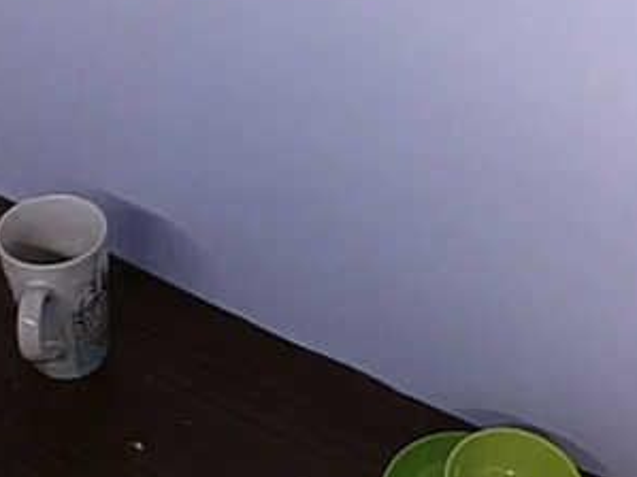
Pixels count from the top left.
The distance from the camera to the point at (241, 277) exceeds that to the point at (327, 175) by 0.103 m.
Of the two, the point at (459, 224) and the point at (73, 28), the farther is the point at (73, 28).
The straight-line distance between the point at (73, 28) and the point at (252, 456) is 0.409 m.
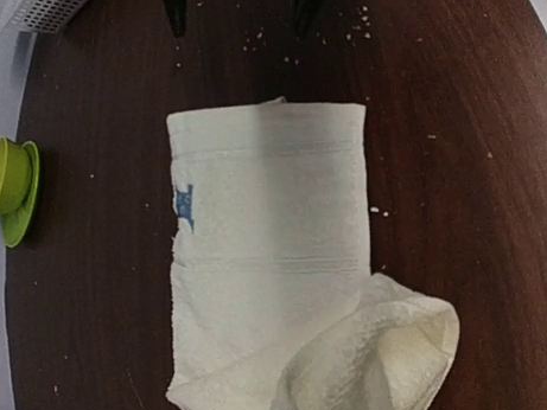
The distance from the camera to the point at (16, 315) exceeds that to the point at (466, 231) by 0.297 m.
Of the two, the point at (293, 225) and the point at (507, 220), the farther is the point at (293, 225).
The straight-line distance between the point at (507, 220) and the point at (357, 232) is 0.081 m.
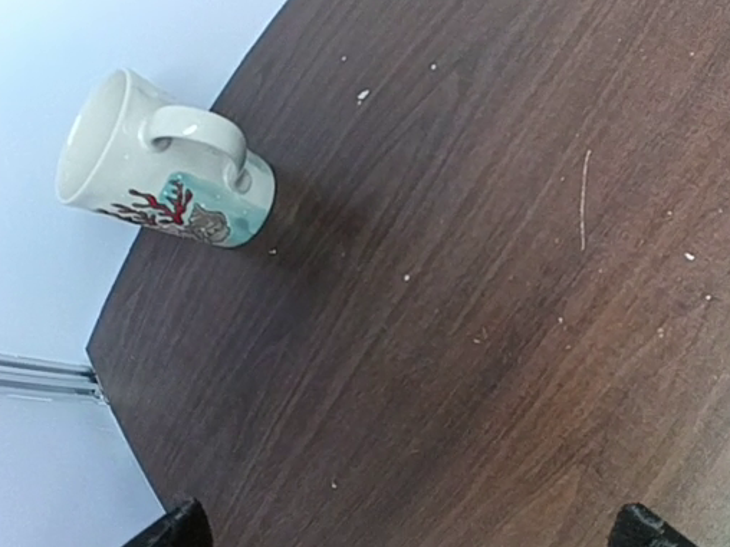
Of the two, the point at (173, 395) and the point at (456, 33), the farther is the point at (173, 395).
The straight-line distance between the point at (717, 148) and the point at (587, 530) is 0.200 m.
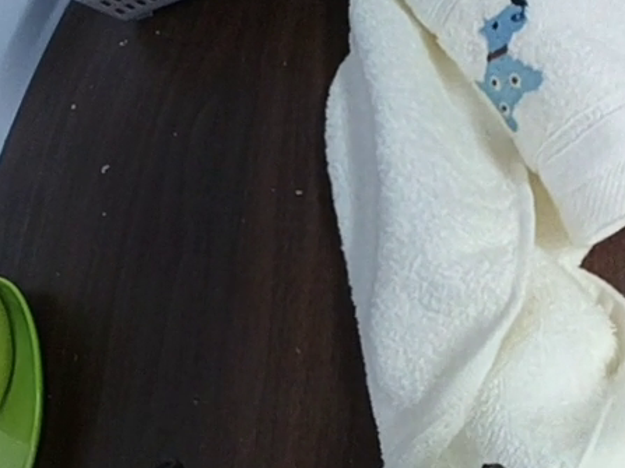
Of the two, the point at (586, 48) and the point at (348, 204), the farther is the point at (348, 204).
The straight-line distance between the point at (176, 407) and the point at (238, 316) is 0.049 m.
